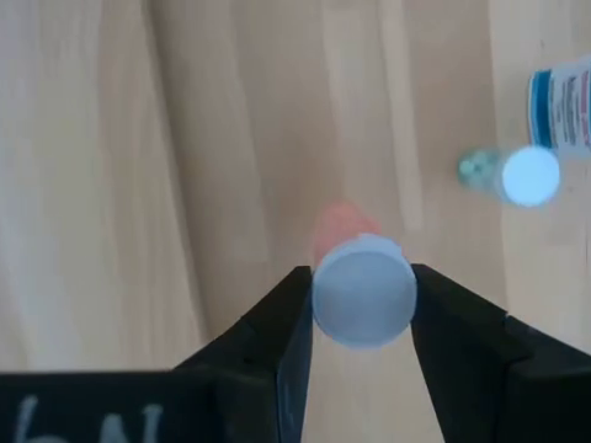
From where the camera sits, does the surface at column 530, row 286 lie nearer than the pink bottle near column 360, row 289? No
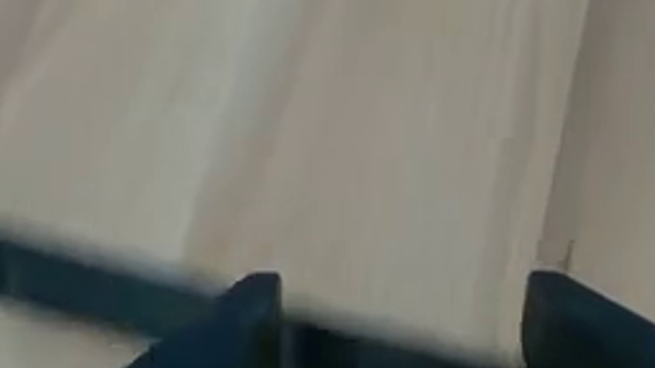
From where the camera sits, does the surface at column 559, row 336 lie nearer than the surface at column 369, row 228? Yes
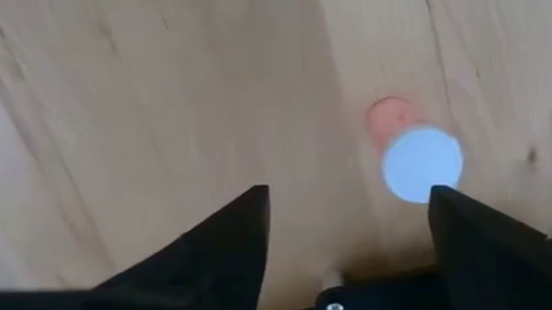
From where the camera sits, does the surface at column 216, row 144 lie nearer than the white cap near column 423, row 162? No
